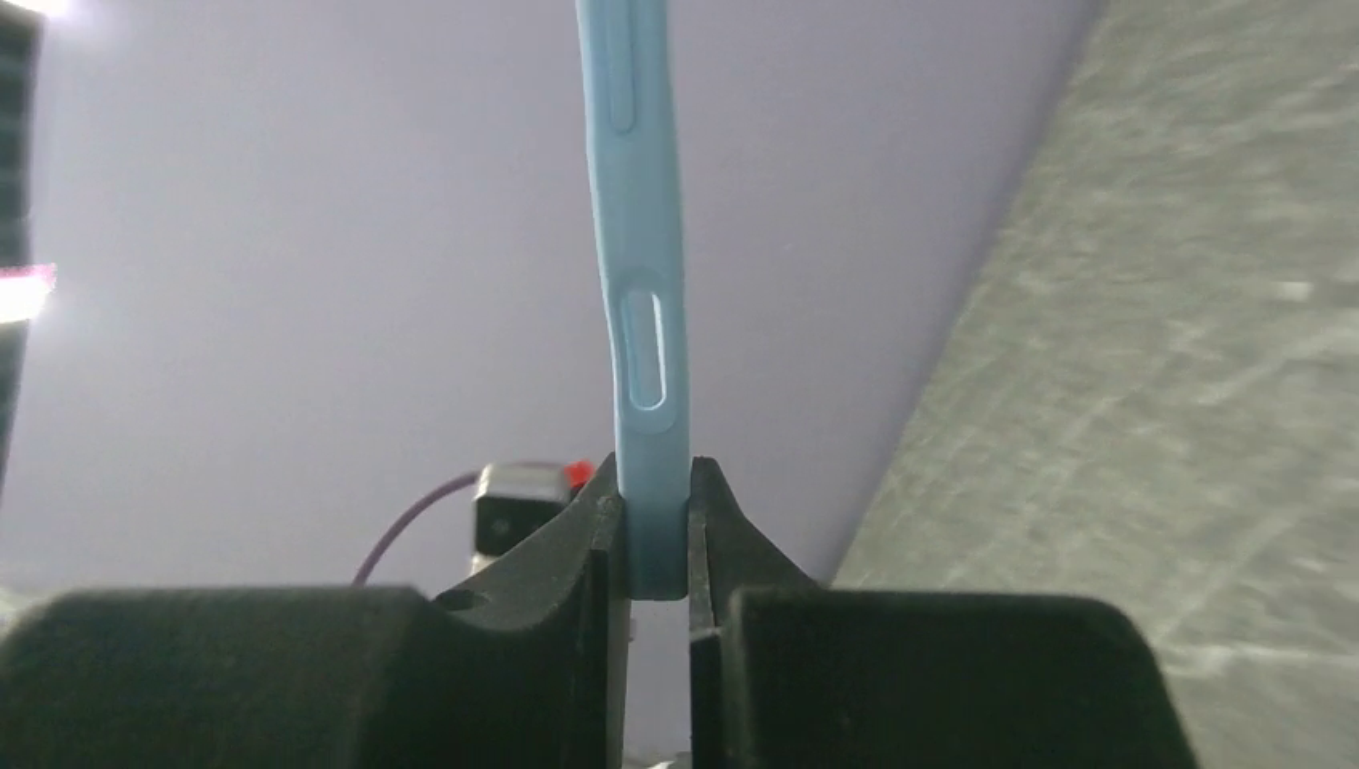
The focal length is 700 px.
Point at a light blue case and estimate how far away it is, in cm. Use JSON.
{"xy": [630, 104], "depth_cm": 9.4}
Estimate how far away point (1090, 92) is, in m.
0.57
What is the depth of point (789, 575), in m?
0.08
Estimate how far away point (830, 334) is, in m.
0.71
